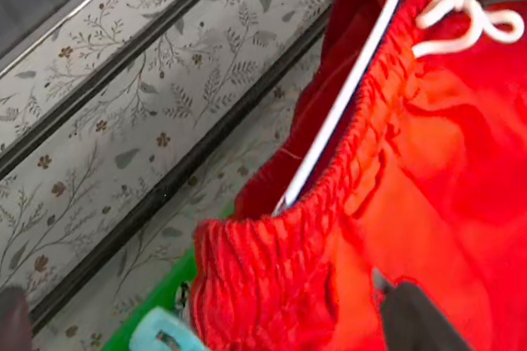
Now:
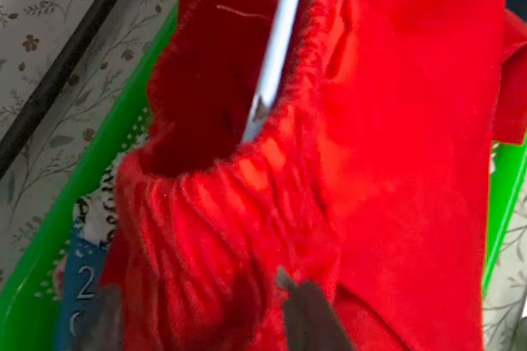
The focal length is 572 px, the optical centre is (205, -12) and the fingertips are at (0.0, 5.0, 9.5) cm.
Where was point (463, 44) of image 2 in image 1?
[522, 236]
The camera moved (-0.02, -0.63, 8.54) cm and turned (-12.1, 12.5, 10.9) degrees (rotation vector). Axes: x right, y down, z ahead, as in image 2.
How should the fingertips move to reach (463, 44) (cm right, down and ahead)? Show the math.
Match in image 1: (522, 236)
Lens distortion: small
With the camera's turn undone = (522, 236) rotated by (12.1, -12.5, -10.9) degrees = (387, 44)
Disparity in x = 387 - 463 = -76 px
Pixels from centre = 387 - 205 = 182 px
Depth = (focal length * move right - pixels from centre * move ahead) / disparity = (572 * (-0.02) - 182 * 8.54) / (-76) = (-11.44 - 1554.28) / (-76) = -1565.72 / (-76) = 20.6 cm
Right of the camera = (x - centre x) * depth / focal length = (463 - 205) * 20.6 / 572 = 9.3 cm
Down from the camera = (y - centre y) * depth / focal length = (44 - (-12)) * 20.6 / 572 = 2.0 cm
From the fingertips = (right, down, depth) - fingertips = (9.3, 2.0, 20.6) - (0.0, 5.0, 9.5) = (9.3, -3.0, 11.1) cm
Would closing now pinch that exact spot? no
